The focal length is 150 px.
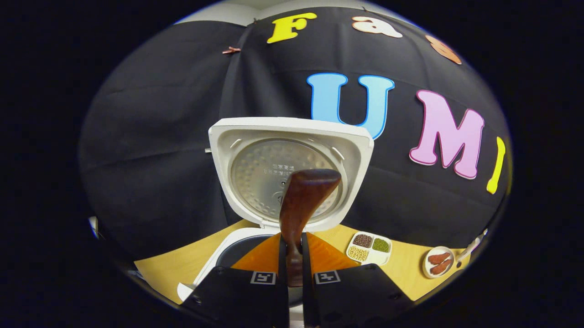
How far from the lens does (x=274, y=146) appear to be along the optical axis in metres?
0.189

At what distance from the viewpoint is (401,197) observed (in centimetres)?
44.1

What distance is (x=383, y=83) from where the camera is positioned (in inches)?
14.78

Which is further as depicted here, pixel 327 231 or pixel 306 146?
pixel 327 231

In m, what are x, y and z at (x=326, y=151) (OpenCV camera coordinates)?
(0.043, -0.022, 0.183)

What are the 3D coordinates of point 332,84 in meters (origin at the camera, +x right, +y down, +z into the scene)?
(0.156, -0.376, 0.484)

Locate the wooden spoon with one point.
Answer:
(301, 205)

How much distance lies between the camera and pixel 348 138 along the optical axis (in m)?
0.163

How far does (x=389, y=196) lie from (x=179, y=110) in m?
1.159

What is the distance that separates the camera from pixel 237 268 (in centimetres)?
7.0

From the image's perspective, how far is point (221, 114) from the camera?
717 millimetres

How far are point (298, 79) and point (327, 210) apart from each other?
23.65 inches

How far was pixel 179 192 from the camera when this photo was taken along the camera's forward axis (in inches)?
25.57

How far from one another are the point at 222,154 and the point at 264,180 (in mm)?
79

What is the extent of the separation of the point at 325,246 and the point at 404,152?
0.496m

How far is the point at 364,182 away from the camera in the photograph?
527 millimetres

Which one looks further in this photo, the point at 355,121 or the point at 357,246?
the point at 355,121
